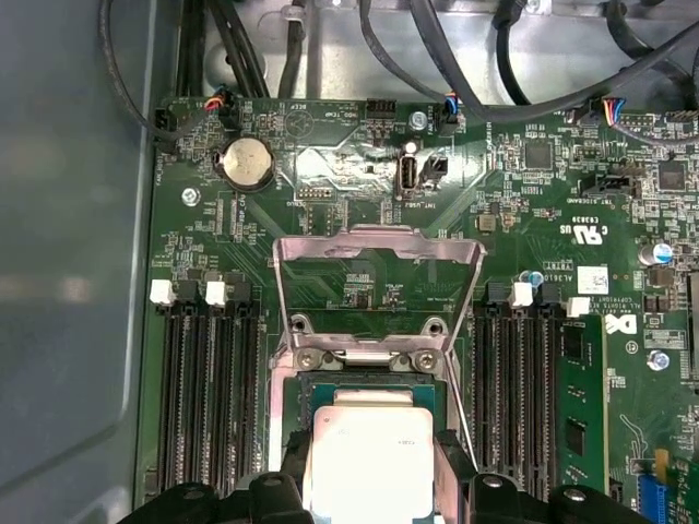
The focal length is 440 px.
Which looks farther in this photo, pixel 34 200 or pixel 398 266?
pixel 398 266

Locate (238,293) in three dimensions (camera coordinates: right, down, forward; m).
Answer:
(-0.041, 0.010, 0.162)

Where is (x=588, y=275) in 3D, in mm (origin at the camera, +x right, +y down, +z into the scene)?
(101, 4, 180)

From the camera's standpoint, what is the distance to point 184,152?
0.18 m

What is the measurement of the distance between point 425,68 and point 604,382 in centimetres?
15.2

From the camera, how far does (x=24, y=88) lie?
0.11m

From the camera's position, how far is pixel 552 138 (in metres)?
0.18

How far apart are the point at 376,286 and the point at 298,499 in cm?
9.6

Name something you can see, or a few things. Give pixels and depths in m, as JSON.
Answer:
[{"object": "board", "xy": [524, 218], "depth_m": 0.182}]

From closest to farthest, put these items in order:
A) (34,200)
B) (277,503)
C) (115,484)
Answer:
(277,503)
(34,200)
(115,484)

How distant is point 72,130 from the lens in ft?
0.43

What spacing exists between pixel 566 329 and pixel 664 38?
15.2 centimetres

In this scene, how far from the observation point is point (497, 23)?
0.20 metres

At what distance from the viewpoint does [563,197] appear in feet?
0.60

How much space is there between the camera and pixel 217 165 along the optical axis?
174 mm

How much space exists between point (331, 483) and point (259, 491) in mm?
60

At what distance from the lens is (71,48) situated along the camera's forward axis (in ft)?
0.42

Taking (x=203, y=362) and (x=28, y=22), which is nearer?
(x=28, y=22)
